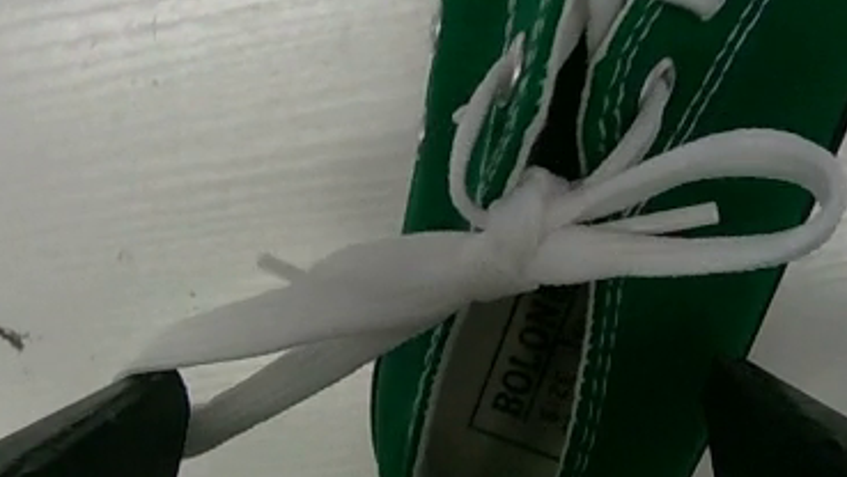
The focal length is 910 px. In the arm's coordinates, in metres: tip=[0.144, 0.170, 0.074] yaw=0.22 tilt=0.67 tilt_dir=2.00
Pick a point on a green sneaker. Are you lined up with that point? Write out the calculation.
Green sneaker: at (646, 79)
Spot straight below the gripper: (443, 385)
Error right in the image: about 0.032 m
Error up in the image: about 0.049 m
Image right, in the arm's axes = (cos(yaw), sin(yaw)) = (cos(0.22), sin(0.22)) = (0.976, 0.218)
Image up, in the arm's axes = (-sin(yaw), cos(yaw)) = (-0.218, 0.976)
Move = error right * image right + error up * image up = 0.032 * (0.976, 0.218) + 0.049 * (-0.218, 0.976) = (0.021, 0.055) m
Target = tip + move = (0.144, 0.170) + (0.021, 0.055) = (0.165, 0.225) m
Distance to move = sqrt(0.021^2 + 0.055^2) = 0.059 m
Lined up (within 0.02 m)? 0.059 >= 0.02, so no
